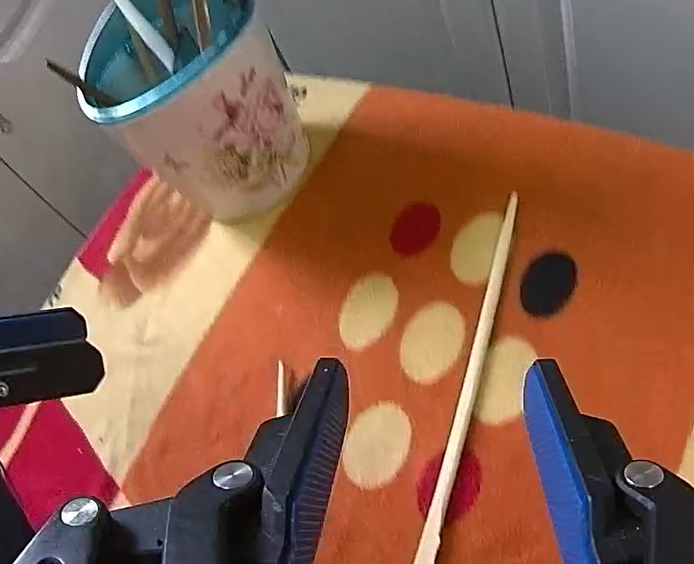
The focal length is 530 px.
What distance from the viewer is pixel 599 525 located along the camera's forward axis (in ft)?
0.222

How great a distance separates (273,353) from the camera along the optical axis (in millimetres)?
284

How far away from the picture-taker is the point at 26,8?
530 mm

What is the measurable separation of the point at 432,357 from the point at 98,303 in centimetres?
25.5

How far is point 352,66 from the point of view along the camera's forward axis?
0.814 m

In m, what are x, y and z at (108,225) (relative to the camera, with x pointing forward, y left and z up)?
(0.408, 0.201, 0.043)

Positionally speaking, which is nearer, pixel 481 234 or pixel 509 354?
pixel 509 354

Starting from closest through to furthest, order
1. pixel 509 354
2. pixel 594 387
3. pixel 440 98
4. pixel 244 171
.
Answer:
1. pixel 594 387
2. pixel 509 354
3. pixel 244 171
4. pixel 440 98

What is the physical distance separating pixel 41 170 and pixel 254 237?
511 millimetres

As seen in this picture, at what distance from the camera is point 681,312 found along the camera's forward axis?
0.207 m

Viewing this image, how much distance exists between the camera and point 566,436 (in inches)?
3.49

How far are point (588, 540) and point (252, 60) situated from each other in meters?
0.269

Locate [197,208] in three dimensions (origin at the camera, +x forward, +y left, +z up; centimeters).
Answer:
(34.8, 10.3, 4.8)

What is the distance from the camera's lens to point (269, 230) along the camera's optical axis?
331mm

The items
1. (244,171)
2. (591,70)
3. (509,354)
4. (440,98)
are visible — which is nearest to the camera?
(509,354)

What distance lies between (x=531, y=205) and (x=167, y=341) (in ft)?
0.761

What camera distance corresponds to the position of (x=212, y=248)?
1.127 feet

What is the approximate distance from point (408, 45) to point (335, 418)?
0.696 metres

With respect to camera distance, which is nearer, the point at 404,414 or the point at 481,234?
the point at 404,414

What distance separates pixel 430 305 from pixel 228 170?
0.463 feet

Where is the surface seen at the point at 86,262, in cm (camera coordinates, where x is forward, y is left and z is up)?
(39.6, 21.6, 1.2)

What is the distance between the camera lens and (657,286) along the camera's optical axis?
0.218 metres

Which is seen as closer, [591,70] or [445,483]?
[445,483]
